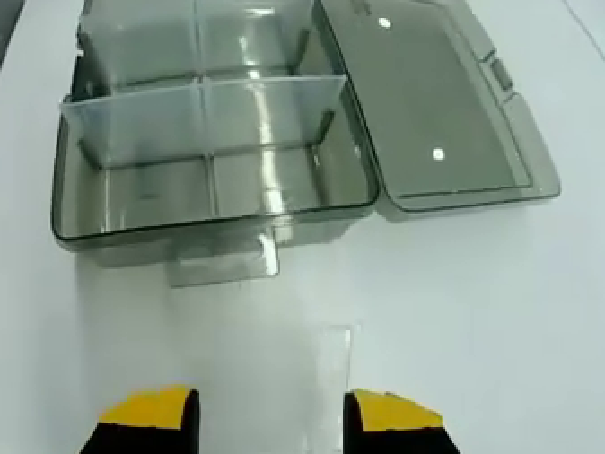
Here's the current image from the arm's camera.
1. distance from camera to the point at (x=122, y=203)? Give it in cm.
16
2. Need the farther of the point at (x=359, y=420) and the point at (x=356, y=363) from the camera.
point at (x=356, y=363)
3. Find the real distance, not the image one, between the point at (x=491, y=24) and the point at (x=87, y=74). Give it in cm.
30
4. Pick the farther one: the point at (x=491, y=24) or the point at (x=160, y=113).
point at (x=491, y=24)
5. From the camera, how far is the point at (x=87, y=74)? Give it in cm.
14
